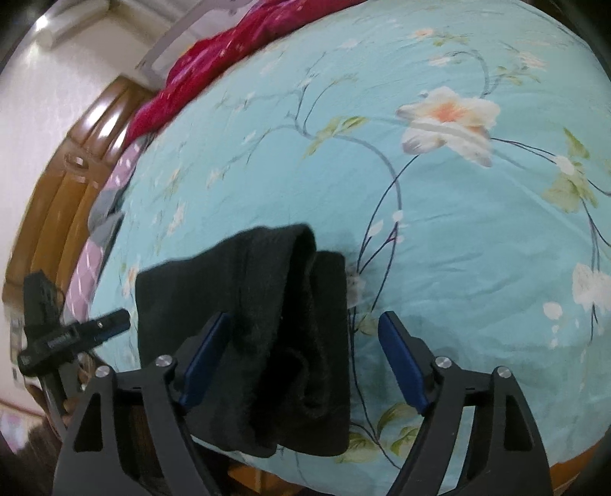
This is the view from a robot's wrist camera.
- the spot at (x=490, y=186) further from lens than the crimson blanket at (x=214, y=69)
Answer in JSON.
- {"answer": false}
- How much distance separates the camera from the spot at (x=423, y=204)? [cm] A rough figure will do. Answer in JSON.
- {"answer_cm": 14}
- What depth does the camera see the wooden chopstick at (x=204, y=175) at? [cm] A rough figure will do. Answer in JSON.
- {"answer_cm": null}
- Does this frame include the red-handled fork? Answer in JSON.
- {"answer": false}
